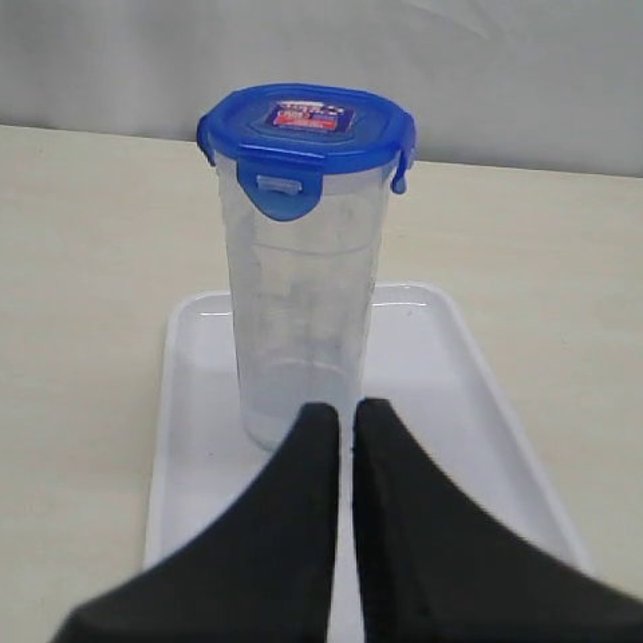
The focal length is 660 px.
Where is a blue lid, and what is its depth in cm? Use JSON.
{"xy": [290, 134], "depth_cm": 26.2}
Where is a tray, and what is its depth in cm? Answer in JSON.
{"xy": [426, 365], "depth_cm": 42.5}
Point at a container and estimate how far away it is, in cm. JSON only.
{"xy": [311, 160], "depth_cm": 24.8}
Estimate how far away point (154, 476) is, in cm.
33.2
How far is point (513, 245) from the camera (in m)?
0.559
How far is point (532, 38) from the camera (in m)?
0.643
